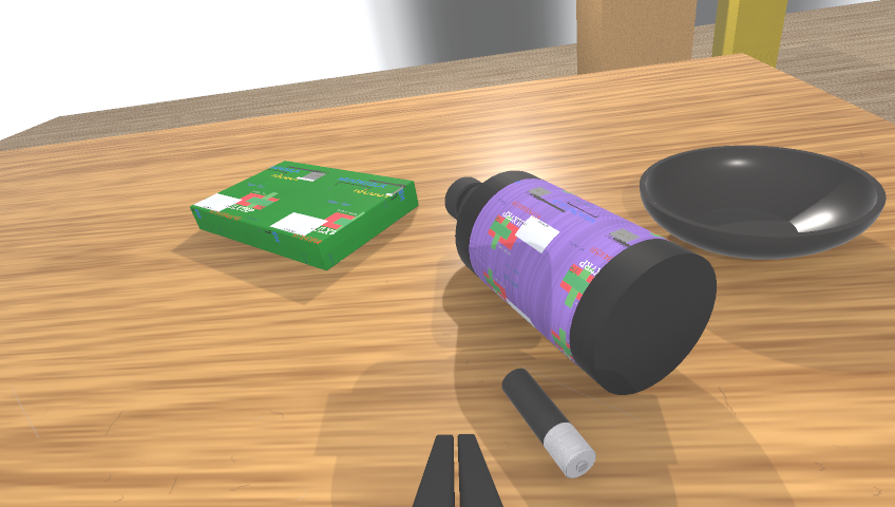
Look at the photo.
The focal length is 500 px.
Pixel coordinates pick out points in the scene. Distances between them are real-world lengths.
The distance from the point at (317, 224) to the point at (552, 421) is 23.2 centimeters.
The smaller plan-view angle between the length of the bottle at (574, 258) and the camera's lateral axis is 63°.
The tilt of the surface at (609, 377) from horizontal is 90°.
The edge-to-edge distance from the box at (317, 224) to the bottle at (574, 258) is 6.7 centimeters.
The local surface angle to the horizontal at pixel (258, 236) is 90°.
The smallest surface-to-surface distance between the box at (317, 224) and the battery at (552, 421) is 17.1 centimeters.
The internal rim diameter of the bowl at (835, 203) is 11.7 centimeters.
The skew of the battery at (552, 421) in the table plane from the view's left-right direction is 67°.
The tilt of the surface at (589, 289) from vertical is 44°.
